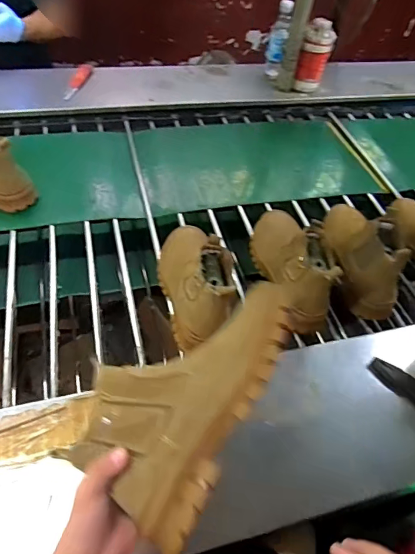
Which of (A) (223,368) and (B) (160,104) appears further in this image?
(B) (160,104)

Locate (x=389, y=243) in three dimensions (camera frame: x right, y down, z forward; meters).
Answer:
(0.342, -0.064, 0.809)

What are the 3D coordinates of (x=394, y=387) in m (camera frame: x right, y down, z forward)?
(0.309, 0.182, 0.711)

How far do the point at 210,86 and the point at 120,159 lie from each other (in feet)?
1.381

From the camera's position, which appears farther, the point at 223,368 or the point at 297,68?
the point at 297,68

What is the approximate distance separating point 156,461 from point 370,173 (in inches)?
42.92

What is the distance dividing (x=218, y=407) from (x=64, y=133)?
1069mm

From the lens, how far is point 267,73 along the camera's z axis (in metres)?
1.474

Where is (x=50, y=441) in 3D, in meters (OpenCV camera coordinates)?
(-0.214, 0.224, 0.585)

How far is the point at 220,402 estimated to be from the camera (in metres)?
0.400

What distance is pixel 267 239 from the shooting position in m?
0.900

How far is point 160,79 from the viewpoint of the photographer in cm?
130.4

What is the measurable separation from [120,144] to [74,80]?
1.004ft

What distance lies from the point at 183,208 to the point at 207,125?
41.2 centimetres

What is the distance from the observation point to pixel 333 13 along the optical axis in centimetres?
182.3

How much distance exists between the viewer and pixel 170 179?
109.7cm

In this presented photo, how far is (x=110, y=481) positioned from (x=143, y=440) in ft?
0.161

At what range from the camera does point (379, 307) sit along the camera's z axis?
31.79 inches

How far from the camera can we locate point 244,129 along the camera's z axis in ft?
4.369

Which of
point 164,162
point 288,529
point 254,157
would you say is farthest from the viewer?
point 254,157

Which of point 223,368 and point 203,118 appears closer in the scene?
point 223,368

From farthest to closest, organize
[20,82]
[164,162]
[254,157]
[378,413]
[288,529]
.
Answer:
[20,82] → [254,157] → [164,162] → [378,413] → [288,529]

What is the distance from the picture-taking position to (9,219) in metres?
0.943
